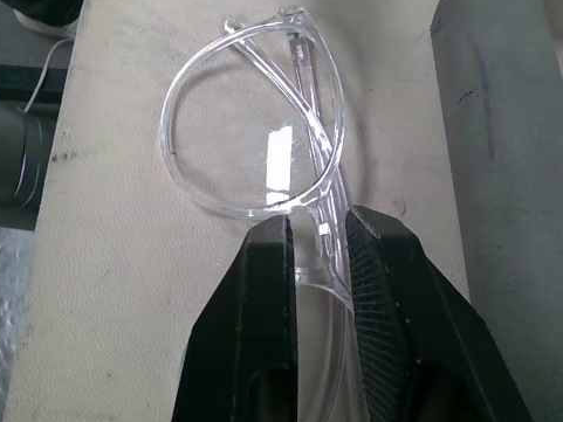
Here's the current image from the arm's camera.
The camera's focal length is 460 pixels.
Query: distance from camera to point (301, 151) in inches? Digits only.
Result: 4.9
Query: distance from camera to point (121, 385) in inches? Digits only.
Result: 4.1
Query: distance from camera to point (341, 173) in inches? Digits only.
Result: 4.8
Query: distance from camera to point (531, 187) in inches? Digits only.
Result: 4.0
